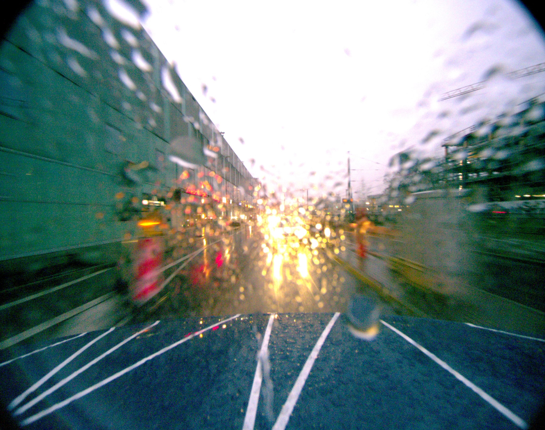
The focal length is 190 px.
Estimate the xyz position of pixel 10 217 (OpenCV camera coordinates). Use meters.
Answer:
(-10.93, 0.02, 7.96)

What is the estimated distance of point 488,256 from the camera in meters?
7.37

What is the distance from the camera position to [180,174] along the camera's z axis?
21.4 m

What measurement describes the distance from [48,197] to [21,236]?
6.60 feet

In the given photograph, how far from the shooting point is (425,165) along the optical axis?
1155 cm

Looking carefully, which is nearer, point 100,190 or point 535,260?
point 535,260

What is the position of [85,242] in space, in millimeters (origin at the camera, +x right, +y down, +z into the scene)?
(-10788, 1437, 10968)

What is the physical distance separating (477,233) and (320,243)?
12.5 metres

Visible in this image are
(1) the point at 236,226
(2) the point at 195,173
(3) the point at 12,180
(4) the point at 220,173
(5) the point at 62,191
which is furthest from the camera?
(4) the point at 220,173

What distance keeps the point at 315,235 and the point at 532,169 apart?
164ft

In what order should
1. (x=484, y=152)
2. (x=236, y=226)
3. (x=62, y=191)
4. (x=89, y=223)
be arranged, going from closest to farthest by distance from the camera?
(x=62, y=191) < (x=89, y=223) < (x=236, y=226) < (x=484, y=152)

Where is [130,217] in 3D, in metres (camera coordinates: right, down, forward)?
(-10.69, 0.01, 14.30)

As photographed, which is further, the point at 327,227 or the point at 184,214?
the point at 184,214

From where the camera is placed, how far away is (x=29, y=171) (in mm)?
8551

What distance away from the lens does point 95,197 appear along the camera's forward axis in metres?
11.6

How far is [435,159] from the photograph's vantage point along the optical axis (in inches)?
433

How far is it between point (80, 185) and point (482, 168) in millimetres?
70829

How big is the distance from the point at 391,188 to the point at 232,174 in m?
52.6

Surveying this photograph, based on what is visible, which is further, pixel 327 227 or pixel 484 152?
pixel 484 152

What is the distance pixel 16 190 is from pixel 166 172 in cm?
1136

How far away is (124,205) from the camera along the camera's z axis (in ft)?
45.0

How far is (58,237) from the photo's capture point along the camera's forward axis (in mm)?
9675

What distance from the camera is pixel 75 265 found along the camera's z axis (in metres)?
6.63
